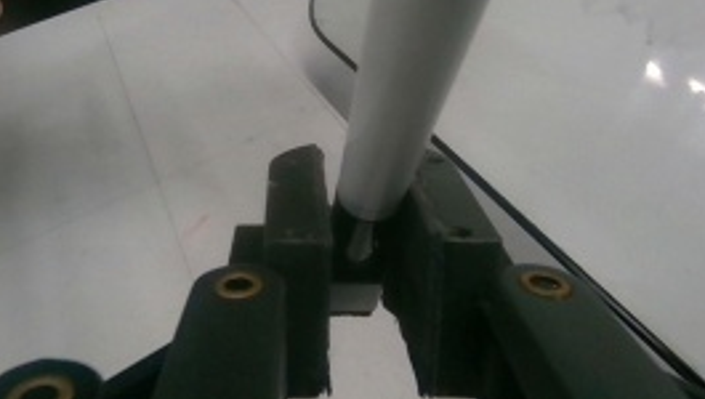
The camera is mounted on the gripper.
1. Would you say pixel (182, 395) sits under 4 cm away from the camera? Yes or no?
no
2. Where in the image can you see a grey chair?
The camera can't see the grey chair from here.
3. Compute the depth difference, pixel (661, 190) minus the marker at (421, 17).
Close to 10.6 cm.
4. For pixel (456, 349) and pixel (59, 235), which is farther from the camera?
pixel (59, 235)
